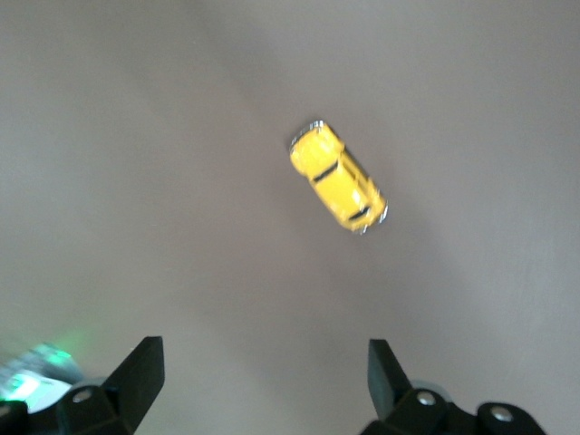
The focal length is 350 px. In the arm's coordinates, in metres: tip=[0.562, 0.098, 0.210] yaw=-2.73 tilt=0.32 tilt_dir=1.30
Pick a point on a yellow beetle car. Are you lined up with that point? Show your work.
Yellow beetle car: pixel (339, 178)
Spot straight below the gripper: (321, 205)
Error right in the picture ≈ 0.019 m
Error up in the picture ≈ 0.038 m
Picture right, in the arm's axes = (cos(yaw), sin(yaw)) = (cos(-2.73), sin(-2.73)) = (-0.916, -0.400)
Picture up, in the arm's axes = (-sin(yaw), cos(yaw)) = (0.400, -0.916)
Move = error right × picture right + error up × picture up = 0.019 × (-0.916, -0.400) + 0.038 × (0.400, -0.916) = (-0.002, -0.042) m
New position = tip + move = (0.562, 0.098) + (-0.002, -0.042) = (0.560, 0.056) m
Length of the move = √((-0.002)² + (-0.042)²) = 0.042 m
Lined up (within 0.02 m)? 0.042 ≥ 0.02, so no
